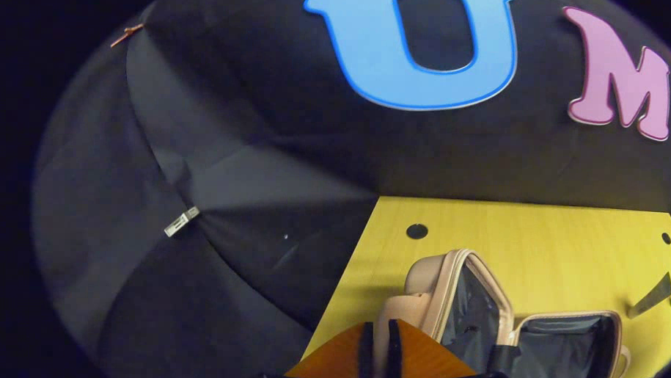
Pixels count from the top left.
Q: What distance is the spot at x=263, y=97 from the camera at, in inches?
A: 18.7 inches
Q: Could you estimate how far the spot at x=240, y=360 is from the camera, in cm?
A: 42.6 centimeters
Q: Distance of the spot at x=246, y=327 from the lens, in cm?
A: 49.0 centimeters
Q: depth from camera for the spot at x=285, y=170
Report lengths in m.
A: 0.624 meters
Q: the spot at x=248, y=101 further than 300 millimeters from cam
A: yes
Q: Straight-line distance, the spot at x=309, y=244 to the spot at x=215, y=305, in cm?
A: 34.7 centimeters
